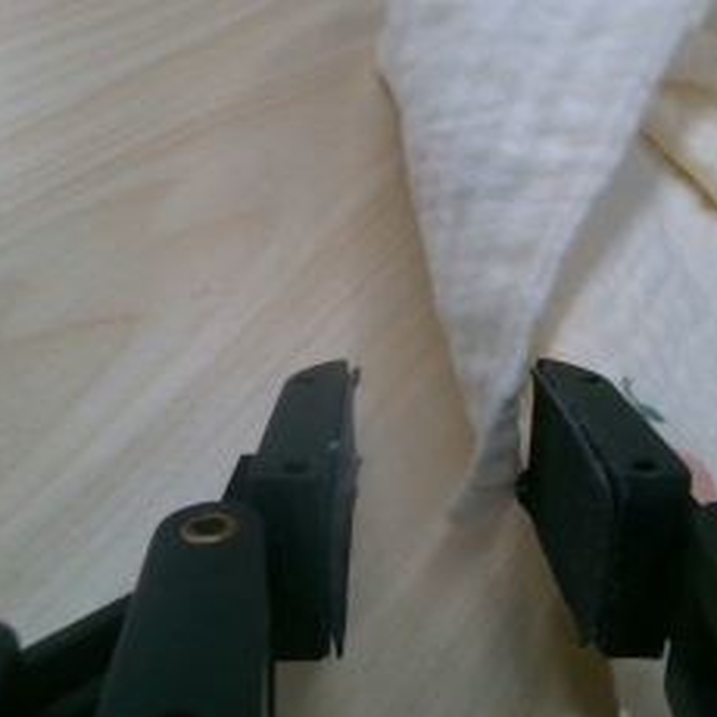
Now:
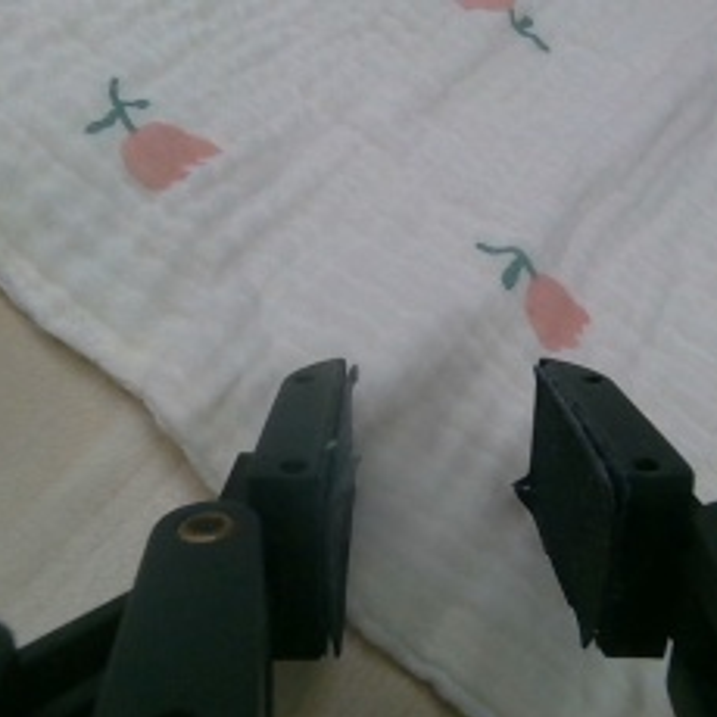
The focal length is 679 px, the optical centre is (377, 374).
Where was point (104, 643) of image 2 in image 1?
on the gripper
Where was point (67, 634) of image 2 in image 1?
on the gripper
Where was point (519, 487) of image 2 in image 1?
on the gripper
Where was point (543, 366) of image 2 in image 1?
on the gripper
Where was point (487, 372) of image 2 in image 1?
out of view
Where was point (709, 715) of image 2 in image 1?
on the gripper
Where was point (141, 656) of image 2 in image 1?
on the gripper
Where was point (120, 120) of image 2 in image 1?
out of view
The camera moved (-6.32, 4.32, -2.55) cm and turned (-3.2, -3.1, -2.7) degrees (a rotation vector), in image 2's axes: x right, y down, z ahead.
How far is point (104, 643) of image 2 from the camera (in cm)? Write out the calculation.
Same point in image 1: it moves with the camera, so can't triangulate
Estimated depth ~ 6.4 cm
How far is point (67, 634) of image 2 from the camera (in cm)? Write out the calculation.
Same point in image 1: it moves with the camera, so can't triangulate
Estimated depth ~ 6.2 cm
